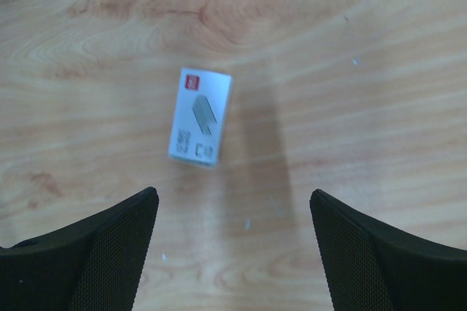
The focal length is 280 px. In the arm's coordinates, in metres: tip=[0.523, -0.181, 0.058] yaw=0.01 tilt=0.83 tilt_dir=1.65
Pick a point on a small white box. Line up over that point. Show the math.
Small white box: pixel (205, 85)
Spot straight below the gripper: (238, 183)
Gap right in the image: about -0.018 m
Gap up in the image: about 0.060 m
Image right, in the arm's axes = (cos(yaw), sin(yaw)) = (cos(0.01), sin(0.01)) = (1.000, 0.010)
Image up, in the arm's axes = (-sin(yaw), cos(yaw)) = (-0.010, 1.000)
Move = gap right * image right + gap up * image up = -0.018 * (1.000, 0.010) + 0.060 * (-0.010, 1.000) = (-0.019, 0.060) m
Goal = tip + move = (0.523, -0.181) + (-0.019, 0.060) = (0.504, -0.121) m
Length of the move = sqrt((-0.019)^2 + 0.060^2) = 0.063 m
Lined up before the move (within 0.02 m)? 0.063 >= 0.02, so no
